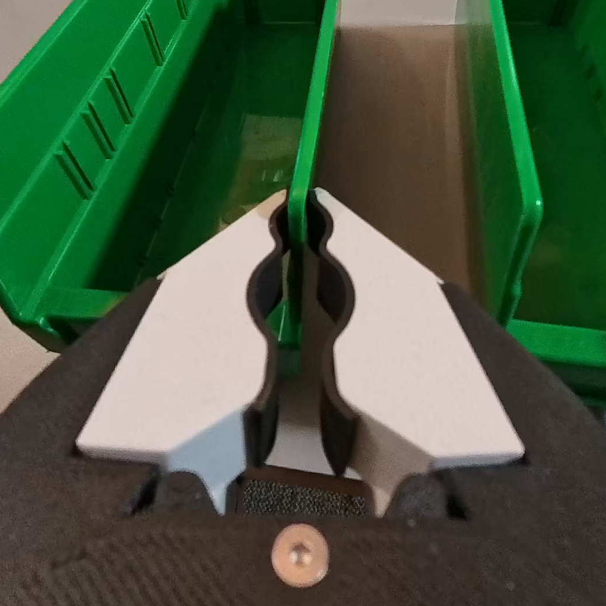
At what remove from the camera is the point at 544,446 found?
69 mm

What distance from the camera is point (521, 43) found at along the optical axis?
0.30 m

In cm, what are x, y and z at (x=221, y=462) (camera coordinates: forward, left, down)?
(7.4, 1.2, 2.3)

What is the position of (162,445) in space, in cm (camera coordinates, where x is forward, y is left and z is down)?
(6.8, 1.9, 1.9)

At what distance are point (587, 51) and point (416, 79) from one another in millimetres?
106

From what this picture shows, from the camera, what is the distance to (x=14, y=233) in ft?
0.48

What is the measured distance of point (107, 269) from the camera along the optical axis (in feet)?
0.64

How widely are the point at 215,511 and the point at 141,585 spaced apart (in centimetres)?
1.2

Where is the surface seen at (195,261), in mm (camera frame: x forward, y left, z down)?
(100, 23, -10)

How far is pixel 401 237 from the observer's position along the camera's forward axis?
22.7cm

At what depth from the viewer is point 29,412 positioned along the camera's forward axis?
72 mm

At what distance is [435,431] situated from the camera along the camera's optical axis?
0.07m

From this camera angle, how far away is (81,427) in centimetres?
7.0

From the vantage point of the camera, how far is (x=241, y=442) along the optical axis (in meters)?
0.07
